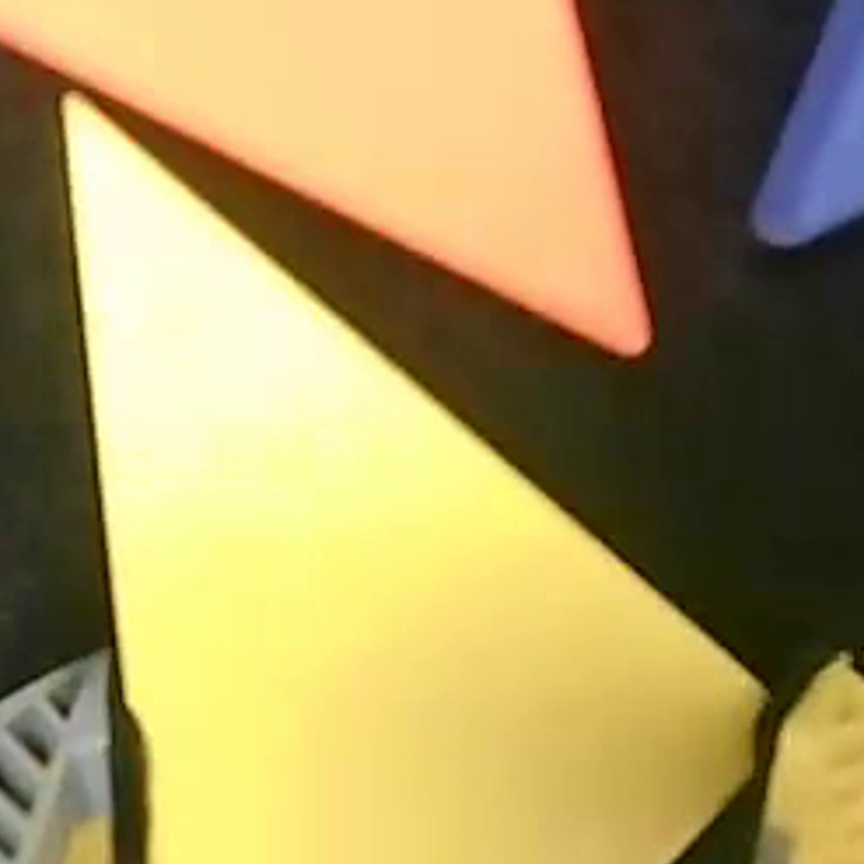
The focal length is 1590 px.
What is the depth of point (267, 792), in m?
0.115
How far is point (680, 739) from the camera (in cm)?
11.5
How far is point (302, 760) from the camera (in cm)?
11.5
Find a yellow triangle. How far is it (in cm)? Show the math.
Pixel: (432, 732)
Edges: (135, 708), (719, 648)
Span in the image = sqrt((719 - 135)**2 + (708 - 648)**2) = 587 px
Actual span ~ 4.2 cm
Depth = focal length * actual span / span in the image = 1590 * 4.2 / 587 = 11.4 cm
